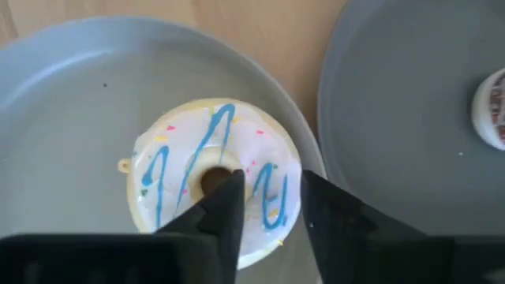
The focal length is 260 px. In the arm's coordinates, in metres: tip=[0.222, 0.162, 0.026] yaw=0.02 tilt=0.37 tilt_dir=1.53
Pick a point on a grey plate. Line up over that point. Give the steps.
Grey plate: pixel (416, 50)
Where the gripper would land: (277, 185)
Gap right in the picture: about 0.084 m
Gap up in the picture: about 0.073 m
Picture right, in the arm's axes = (cos(yaw), sin(yaw)) = (cos(0.02), sin(0.02)) = (1.000, 0.020)
Picture up, in the arm's axes = (-sin(yaw), cos(yaw)) = (-0.020, 1.000)
Move = gap right * picture right + gap up * picture up = 0.084 * (1.000, 0.020) + 0.073 * (-0.020, 1.000) = (0.083, 0.075) m
New position = tip + move = (0.222, 0.162) + (0.083, 0.075) = (0.305, 0.237) m
Distance to move = sqrt(0.083^2 + 0.075^2) = 0.112 m
Lined up before the move (within 0.02 m)? 0.112 >= 0.02, so no
